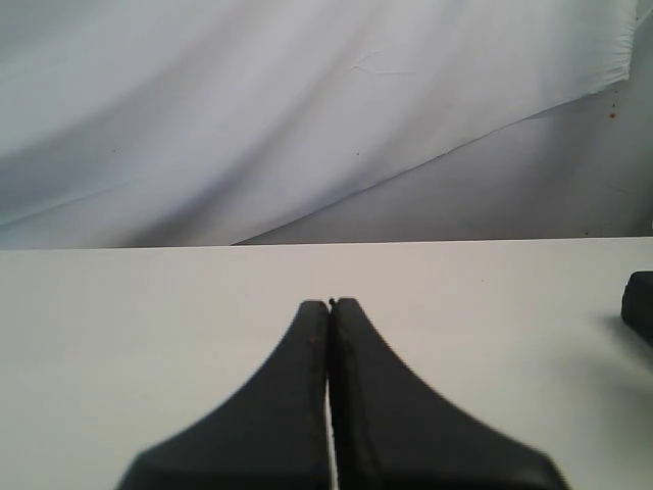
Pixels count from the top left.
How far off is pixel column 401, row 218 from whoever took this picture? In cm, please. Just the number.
102
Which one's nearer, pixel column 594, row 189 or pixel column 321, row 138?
pixel column 321, row 138
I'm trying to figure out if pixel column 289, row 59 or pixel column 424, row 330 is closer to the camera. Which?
pixel column 424, row 330
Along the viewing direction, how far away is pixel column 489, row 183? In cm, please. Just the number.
104
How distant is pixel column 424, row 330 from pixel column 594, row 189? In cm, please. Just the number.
77
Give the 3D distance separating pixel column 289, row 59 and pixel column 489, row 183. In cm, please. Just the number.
48
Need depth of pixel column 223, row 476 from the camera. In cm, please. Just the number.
5
